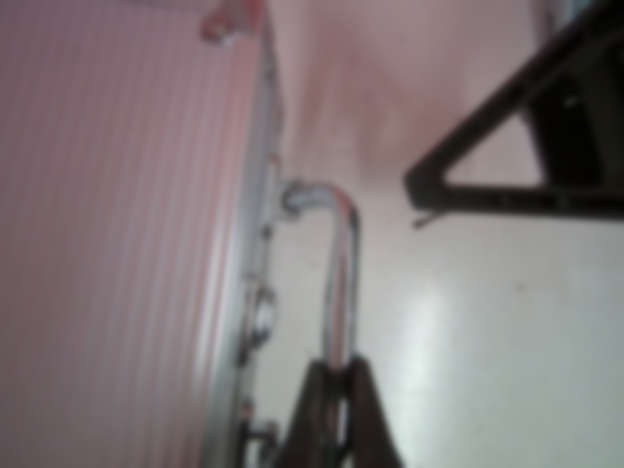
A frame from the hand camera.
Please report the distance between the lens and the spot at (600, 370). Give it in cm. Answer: 17.9
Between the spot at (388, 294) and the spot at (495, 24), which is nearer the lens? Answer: spot at (388, 294)
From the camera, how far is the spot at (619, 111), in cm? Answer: 7.6
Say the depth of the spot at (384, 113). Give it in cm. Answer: 18.6
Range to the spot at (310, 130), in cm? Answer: 17.6
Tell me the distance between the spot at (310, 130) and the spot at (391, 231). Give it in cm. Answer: 8.4
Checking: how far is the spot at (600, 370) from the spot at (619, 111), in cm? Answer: 20.0
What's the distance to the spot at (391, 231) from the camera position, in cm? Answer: 17.3
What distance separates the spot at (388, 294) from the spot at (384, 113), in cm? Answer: 12.0
